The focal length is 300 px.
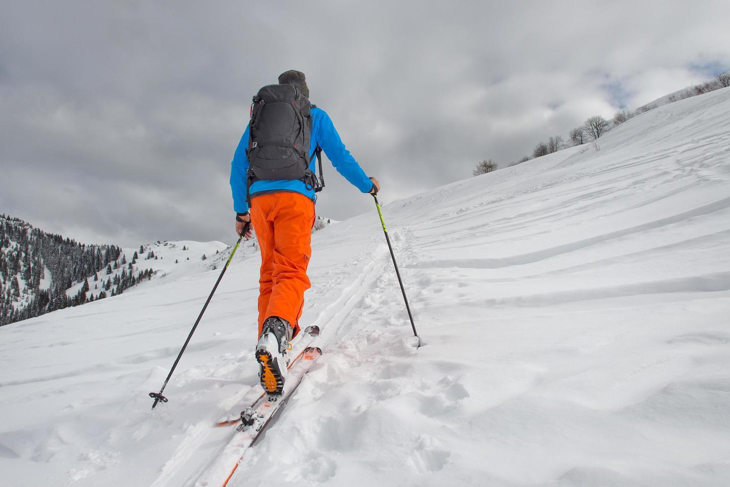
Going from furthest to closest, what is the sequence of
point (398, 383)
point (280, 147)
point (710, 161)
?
1. point (710, 161)
2. point (280, 147)
3. point (398, 383)

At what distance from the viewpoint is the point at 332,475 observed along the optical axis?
1182 mm

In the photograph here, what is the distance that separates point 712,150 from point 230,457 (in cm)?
1045

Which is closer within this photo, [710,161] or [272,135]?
[272,135]

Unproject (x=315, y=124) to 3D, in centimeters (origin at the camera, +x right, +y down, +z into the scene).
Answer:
(-42, -101, 256)

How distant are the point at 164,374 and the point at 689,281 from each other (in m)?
3.97

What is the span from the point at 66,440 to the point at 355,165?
2557 mm

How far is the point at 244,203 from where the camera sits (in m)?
2.80

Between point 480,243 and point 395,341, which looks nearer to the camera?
point 395,341

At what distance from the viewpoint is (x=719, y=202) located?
11.6 ft

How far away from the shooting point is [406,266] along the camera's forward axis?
5.56 m

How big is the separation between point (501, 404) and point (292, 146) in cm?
204

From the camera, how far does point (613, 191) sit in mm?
6570

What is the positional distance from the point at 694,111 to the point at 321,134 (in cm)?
2356

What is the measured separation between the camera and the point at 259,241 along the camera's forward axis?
252 cm

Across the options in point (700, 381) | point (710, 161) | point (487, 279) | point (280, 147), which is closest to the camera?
point (700, 381)

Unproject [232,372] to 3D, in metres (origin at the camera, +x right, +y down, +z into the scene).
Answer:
(-1.04, 1.01, 2.36)

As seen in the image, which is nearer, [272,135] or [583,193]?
[272,135]

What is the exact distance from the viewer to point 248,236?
3.03 m

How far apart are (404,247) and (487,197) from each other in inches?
427

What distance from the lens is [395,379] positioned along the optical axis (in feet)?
5.70

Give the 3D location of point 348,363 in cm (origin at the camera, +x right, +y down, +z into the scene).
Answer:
(-12, 88, 222)

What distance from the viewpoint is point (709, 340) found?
1.38 m
